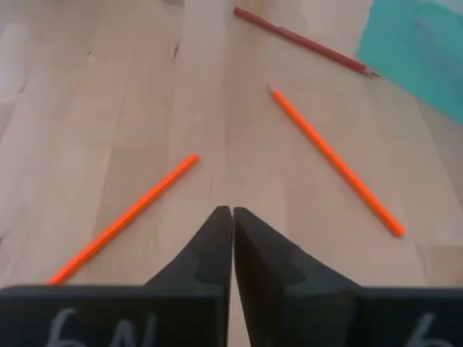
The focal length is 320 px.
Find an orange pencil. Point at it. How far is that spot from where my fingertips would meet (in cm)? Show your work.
Where the fingertips would meet: pixel (235, 225), depth ~ 10.9 cm
Orange pencil: pixel (389, 221), depth ~ 23.3 cm
Forward = object depth - fingertip depth = 23.3 - 10.9 = 12.4 cm
Right of the fingertips ~ 12.7 cm
Down from the fingertips ~ 1.9 cm
Straight-line distance = sqrt(forward**2 + right**2 + down**2) = sqrt(12.4**2 + 12.7**2 + 1.9**2) = 17.9 cm
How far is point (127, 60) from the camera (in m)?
0.32
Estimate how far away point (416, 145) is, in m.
0.28
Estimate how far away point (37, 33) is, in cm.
34.1
